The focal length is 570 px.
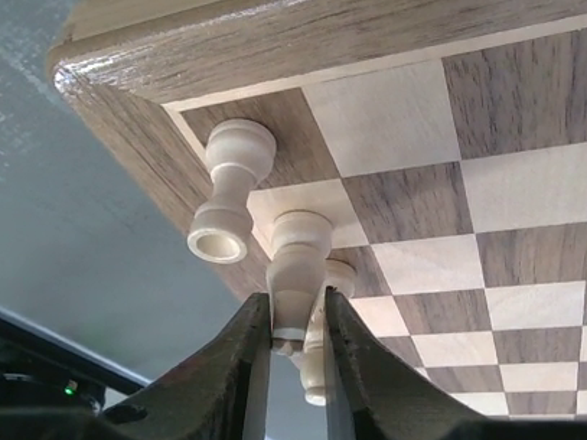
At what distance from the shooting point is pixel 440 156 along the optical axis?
0.436 feet

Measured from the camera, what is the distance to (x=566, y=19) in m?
0.101

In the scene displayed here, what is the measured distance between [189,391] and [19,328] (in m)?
0.267

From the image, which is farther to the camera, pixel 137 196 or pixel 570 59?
pixel 137 196

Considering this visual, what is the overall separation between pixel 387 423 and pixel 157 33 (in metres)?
0.089

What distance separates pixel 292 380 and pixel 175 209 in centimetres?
19.6

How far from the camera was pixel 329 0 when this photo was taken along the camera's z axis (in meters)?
0.104

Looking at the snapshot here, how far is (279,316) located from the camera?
5.33 inches

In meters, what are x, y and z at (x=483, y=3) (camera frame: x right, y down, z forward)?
(0.034, -0.039, 0.100)

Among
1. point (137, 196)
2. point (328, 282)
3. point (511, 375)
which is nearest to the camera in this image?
point (328, 282)

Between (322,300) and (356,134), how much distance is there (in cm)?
5.5

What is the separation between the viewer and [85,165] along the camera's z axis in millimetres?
192

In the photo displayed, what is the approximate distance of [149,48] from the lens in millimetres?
119

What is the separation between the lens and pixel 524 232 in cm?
15.3

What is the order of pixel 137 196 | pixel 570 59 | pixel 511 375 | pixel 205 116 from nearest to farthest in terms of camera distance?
pixel 570 59 → pixel 205 116 → pixel 137 196 → pixel 511 375

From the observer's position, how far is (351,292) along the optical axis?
0.177 meters

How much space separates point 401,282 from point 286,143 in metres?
0.069

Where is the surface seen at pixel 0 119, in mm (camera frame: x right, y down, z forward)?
(-92, -32, 179)

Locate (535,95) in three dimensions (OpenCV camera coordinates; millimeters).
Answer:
(50, -26, 115)

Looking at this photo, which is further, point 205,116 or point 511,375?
point 511,375

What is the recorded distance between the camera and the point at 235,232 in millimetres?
116

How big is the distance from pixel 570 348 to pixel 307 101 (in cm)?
14.7

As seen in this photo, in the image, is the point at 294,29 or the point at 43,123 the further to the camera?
the point at 43,123
